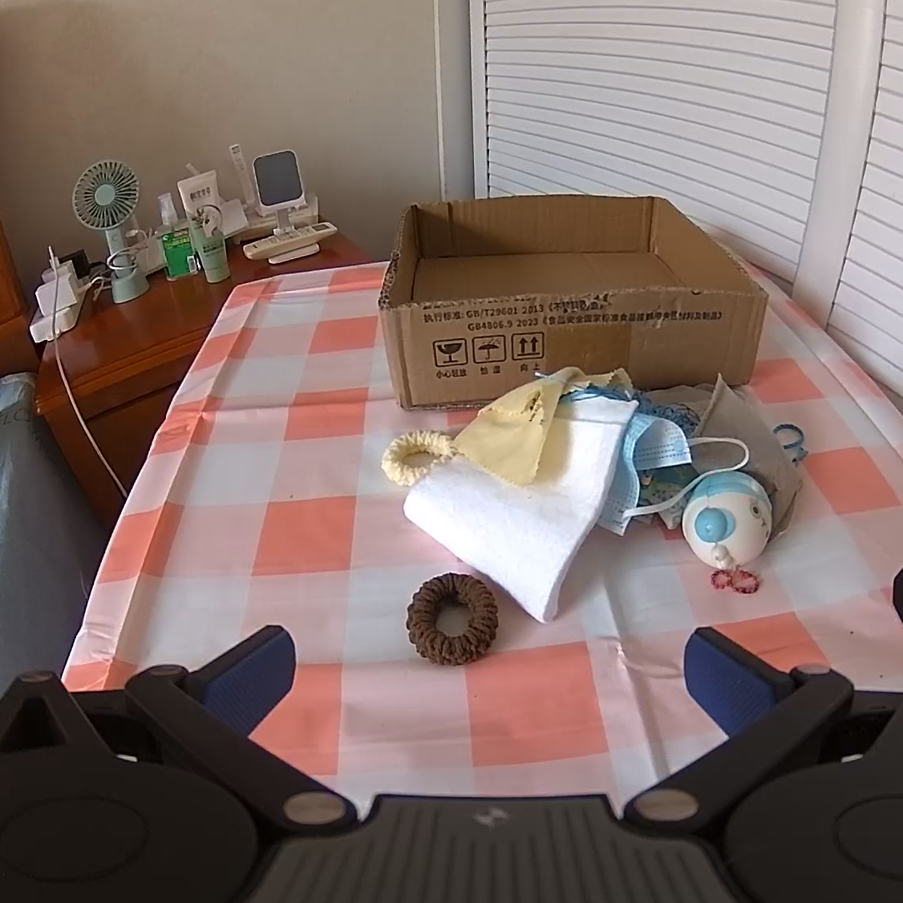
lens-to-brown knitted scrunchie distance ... 24.7 centimetres.
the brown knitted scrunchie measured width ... 3.9 centimetres.
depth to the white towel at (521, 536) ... 26.6 centimetres.
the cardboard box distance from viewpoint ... 33.9 centimetres.
